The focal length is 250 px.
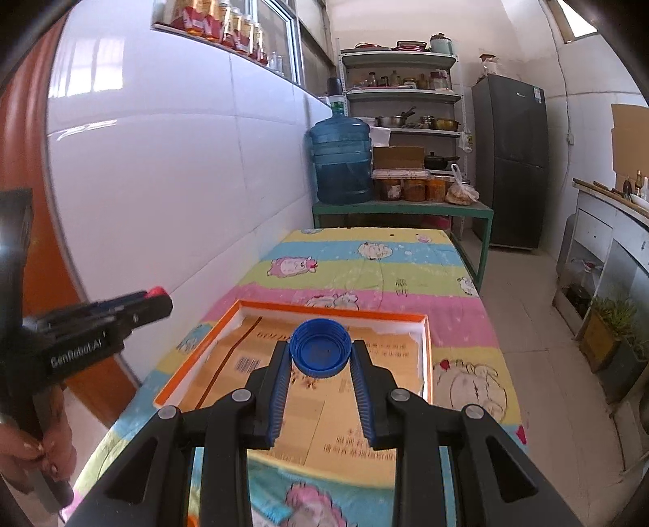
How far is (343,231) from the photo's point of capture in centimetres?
75.8

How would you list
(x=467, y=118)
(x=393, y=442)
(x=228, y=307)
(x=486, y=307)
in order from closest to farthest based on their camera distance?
(x=393, y=442), (x=228, y=307), (x=486, y=307), (x=467, y=118)

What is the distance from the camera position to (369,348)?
0.324 meters

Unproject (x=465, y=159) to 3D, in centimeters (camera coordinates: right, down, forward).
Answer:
(115.7, -100.5, 158.5)

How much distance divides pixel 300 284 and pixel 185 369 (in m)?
0.283

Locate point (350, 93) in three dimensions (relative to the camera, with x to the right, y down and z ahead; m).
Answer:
(0.236, -1.580, 1.612)

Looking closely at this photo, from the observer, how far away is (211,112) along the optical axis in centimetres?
39.0

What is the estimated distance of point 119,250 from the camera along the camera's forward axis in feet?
0.846

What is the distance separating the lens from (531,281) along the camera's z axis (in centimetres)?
126.4

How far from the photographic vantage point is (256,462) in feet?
0.641

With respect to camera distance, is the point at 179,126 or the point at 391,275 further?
the point at 391,275

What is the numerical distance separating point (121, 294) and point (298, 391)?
0.276m

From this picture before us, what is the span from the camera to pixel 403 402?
0.226 ft

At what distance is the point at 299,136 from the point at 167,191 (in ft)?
2.333

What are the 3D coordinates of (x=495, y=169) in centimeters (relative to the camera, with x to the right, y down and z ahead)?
(132.1, -86.8, 141.1)

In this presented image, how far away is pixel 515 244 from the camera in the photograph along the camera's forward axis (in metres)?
1.635

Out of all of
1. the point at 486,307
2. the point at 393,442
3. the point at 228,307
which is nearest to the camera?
the point at 393,442

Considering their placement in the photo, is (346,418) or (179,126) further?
(179,126)

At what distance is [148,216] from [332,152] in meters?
0.873

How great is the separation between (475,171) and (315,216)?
5.521 ft

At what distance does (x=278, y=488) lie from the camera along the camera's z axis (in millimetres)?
171

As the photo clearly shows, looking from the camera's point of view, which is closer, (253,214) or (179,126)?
(179,126)

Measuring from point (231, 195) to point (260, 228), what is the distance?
0.153m
